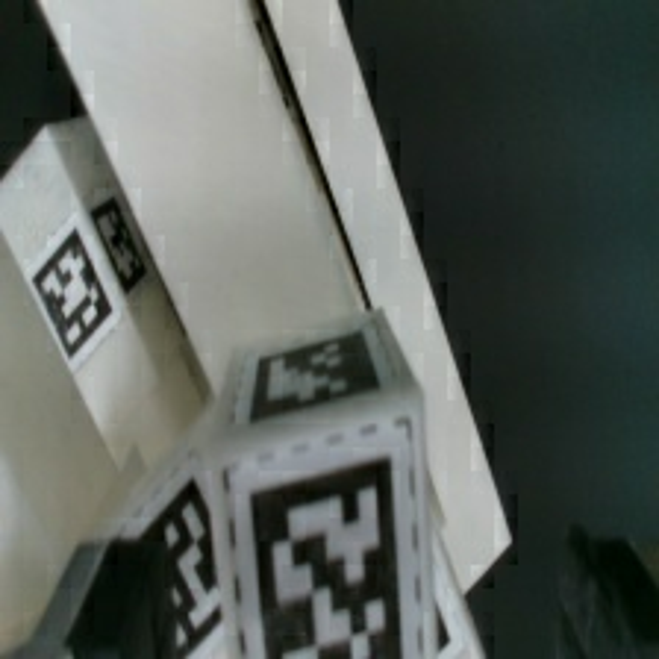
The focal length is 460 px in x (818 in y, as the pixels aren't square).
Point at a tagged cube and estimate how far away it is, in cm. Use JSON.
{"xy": [319, 457], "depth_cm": 6.4}
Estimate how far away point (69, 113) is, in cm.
18.2
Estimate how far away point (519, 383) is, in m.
0.206
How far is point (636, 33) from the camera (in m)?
0.187
